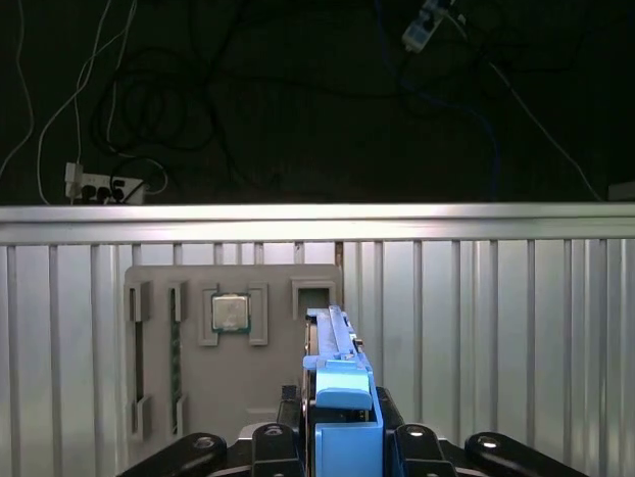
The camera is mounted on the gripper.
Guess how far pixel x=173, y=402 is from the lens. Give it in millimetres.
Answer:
371 millimetres.
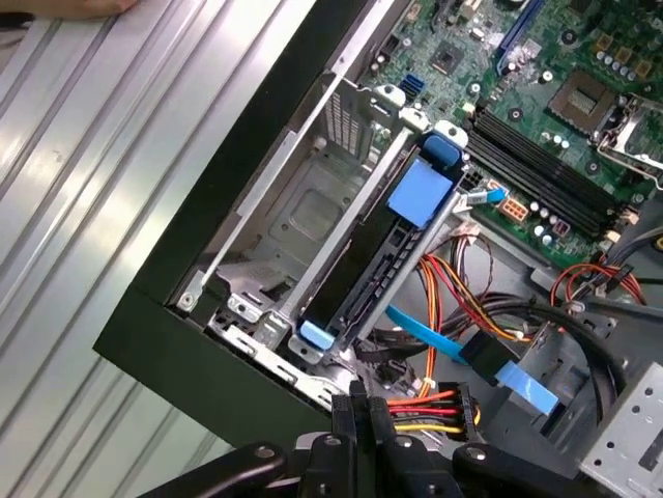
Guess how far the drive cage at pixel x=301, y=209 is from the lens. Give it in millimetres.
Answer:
348 millimetres.
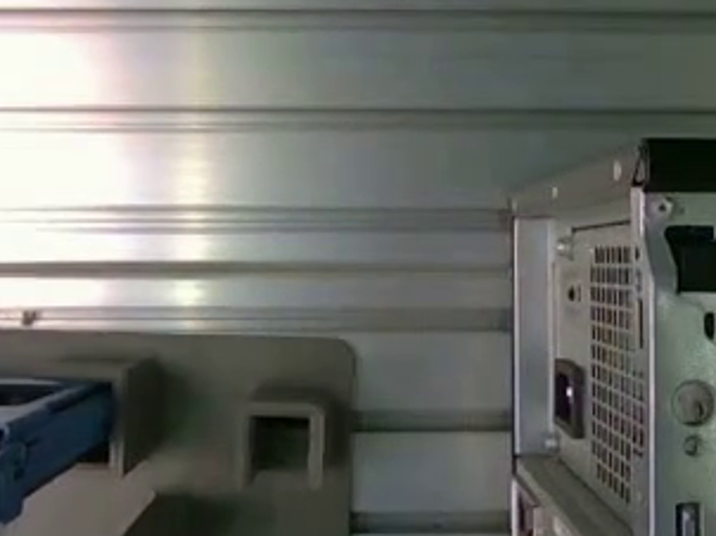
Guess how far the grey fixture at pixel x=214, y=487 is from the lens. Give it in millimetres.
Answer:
363 millimetres.
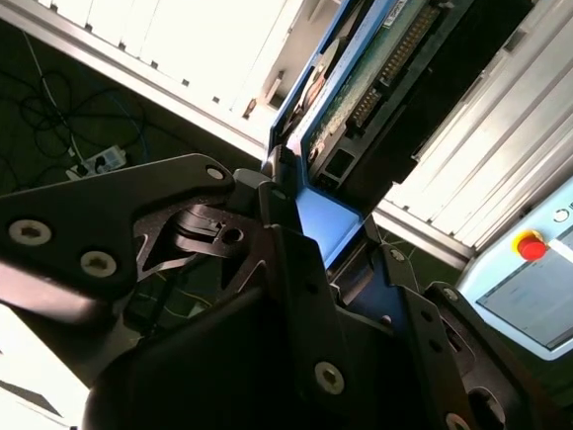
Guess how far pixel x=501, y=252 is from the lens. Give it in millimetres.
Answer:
505 millimetres.
